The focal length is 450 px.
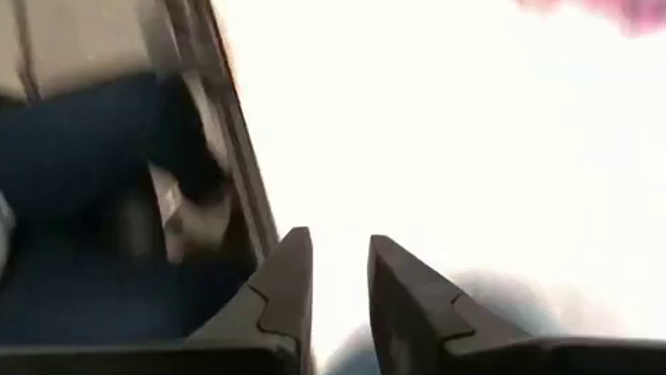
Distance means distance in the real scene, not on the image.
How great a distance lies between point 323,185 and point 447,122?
0.079m

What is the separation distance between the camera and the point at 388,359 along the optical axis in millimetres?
85

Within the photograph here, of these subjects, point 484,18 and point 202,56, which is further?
point 202,56

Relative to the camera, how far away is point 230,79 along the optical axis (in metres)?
0.320

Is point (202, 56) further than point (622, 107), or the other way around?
point (202, 56)

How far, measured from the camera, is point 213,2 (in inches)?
13.52

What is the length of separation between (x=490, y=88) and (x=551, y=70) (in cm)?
2.9

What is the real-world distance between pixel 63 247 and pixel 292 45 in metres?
0.393

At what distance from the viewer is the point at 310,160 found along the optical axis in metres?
0.280

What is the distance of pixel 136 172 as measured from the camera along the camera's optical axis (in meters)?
0.544

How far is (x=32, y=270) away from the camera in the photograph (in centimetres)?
47.1

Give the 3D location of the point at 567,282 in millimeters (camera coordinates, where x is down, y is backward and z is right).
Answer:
(43, -212, 105)

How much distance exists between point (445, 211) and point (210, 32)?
0.725 feet

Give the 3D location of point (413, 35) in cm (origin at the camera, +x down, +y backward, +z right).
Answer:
(-8.8, -26.4, 4.6)

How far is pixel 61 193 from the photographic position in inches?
20.05

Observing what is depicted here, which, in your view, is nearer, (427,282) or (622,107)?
(427,282)

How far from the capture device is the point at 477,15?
0.250 metres
